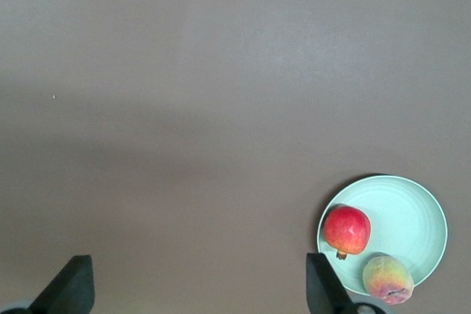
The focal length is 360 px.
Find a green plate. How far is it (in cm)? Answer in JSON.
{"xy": [409, 227], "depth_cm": 64.8}
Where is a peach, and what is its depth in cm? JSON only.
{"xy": [388, 281], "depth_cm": 59.7}
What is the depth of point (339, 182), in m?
0.64
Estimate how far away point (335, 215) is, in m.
0.61
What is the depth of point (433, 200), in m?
0.63
